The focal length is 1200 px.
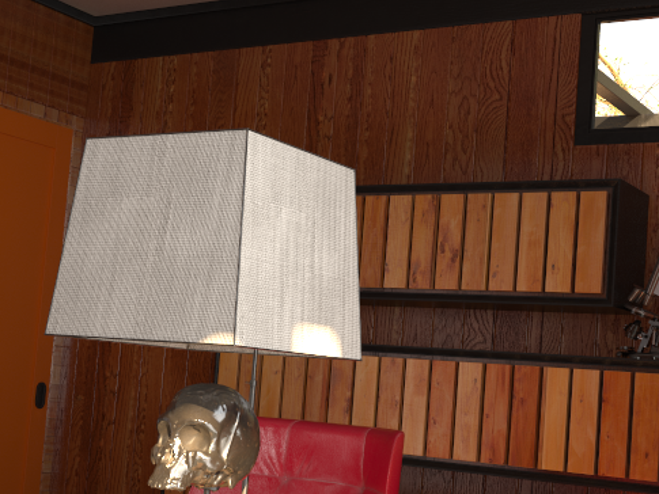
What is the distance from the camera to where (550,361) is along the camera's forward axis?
146 inches

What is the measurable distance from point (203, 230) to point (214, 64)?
3493 millimetres

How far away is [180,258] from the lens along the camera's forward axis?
60.0 inches

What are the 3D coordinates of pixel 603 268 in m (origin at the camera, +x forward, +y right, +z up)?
(3.66, 0.83, -0.06)

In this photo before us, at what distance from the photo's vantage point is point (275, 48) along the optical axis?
15.7 feet

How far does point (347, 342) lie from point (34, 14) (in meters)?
3.69

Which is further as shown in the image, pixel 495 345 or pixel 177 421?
pixel 495 345

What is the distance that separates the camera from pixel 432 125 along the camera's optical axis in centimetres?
436

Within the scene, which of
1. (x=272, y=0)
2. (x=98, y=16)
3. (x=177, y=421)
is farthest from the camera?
(x=98, y=16)

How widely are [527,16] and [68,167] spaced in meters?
2.09

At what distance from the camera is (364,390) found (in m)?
3.99

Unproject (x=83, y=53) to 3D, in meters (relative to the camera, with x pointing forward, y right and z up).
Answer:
(5.24, -1.07, 0.84)

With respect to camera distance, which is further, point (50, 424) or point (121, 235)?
point (50, 424)

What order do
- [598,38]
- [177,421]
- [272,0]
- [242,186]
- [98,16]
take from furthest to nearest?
[98,16], [272,0], [598,38], [177,421], [242,186]

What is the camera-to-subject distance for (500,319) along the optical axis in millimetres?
4123

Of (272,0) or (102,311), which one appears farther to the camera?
(272,0)

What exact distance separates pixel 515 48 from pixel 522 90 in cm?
16

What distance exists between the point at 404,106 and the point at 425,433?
125 centimetres

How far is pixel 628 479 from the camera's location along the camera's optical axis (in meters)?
3.53

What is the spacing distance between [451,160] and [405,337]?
0.65m

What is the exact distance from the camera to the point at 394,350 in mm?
3987

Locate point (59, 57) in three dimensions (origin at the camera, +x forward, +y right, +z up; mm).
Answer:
(5105, -1145, 801)

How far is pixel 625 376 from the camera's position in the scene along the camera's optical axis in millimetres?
3551
